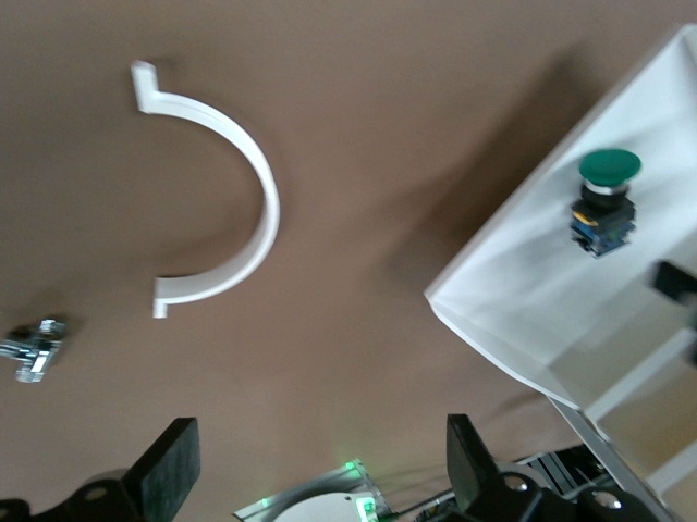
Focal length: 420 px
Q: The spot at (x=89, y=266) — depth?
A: The depth is 32.8 centimeters.
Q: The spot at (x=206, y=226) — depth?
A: The depth is 33.7 centimeters.
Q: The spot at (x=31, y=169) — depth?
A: The depth is 27.8 centimeters.
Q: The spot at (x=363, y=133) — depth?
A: The depth is 33.0 centimeters.
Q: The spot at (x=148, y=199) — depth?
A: The depth is 31.2 centimeters.
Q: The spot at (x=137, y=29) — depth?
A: The depth is 25.3 centimeters.
